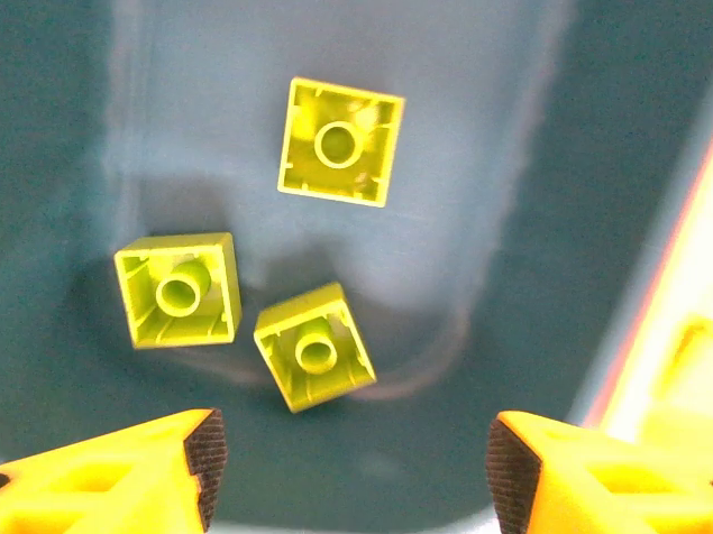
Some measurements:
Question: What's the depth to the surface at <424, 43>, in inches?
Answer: 5.7in

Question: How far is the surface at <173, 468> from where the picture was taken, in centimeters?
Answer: 6.9cm

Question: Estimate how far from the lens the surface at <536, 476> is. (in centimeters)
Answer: 7.3cm

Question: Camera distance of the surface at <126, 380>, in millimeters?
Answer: 148mm

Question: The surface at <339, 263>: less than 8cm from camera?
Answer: No

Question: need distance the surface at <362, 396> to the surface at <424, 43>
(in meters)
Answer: 0.130m

